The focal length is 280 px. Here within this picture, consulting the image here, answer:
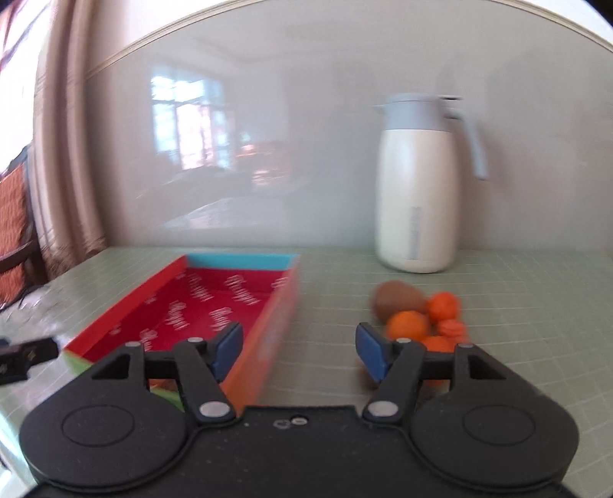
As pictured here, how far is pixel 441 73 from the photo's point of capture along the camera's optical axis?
1.257 feet

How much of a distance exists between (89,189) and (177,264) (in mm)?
513

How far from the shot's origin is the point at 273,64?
0.450m

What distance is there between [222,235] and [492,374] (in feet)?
1.959

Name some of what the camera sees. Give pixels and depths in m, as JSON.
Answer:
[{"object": "kiwi", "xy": [397, 301], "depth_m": 0.271}]

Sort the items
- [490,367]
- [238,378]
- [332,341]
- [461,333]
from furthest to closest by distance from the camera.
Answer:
[332,341], [461,333], [238,378], [490,367]

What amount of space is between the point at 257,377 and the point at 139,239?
63.3cm

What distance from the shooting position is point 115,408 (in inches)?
1.93

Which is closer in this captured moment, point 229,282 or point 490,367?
point 490,367

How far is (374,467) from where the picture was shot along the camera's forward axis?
0.130 ft

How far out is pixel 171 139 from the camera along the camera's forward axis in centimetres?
55.6

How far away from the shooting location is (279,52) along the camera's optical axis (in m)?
0.439

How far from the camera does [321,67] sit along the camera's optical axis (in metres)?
0.435

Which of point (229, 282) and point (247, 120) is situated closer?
point (229, 282)

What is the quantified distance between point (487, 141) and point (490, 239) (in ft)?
0.622

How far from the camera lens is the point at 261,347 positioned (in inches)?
8.50

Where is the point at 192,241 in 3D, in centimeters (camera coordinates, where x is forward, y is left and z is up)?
(63.6, 25.3, 4.5)

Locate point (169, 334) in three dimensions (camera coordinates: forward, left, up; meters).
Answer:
(0.297, 0.150, -0.085)
